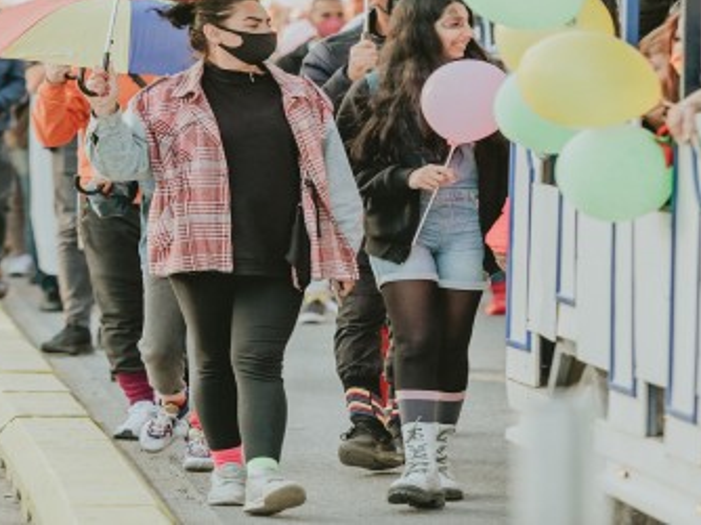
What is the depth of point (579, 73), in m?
11.953
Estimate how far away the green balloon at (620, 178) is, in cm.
1192.4
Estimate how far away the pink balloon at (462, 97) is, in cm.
1510.7
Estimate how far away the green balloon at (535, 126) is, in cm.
1319.9
